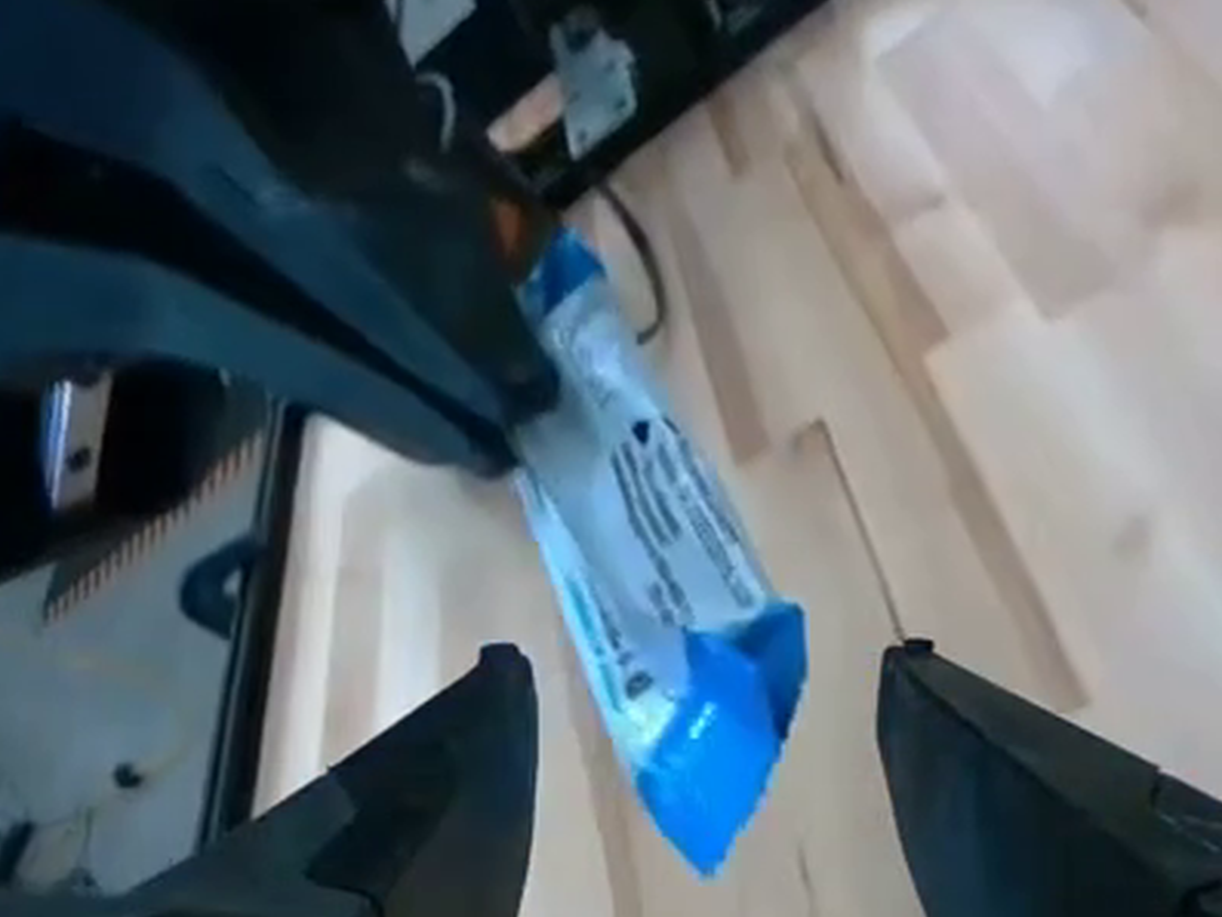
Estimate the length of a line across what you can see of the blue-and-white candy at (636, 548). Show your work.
Real size ≈ 2.3 cm
Edge pixels: (556, 589), (726, 503)
Apparent size = √((726 − 556)² + (589 − 503)²) = 191 px
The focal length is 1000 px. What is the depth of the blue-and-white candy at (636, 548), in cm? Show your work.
Distance = focal length × real size ÷ apparent size = 1000 × 2.3 ÷ 191 = 12.0 cm
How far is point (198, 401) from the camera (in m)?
0.20
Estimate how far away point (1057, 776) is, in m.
0.07
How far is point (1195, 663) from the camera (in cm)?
26.8
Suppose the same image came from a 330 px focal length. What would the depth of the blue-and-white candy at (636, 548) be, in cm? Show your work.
Distance = focal length × real size ÷ apparent size = 330 × 2.3 ÷ 191 = 4.0 cm
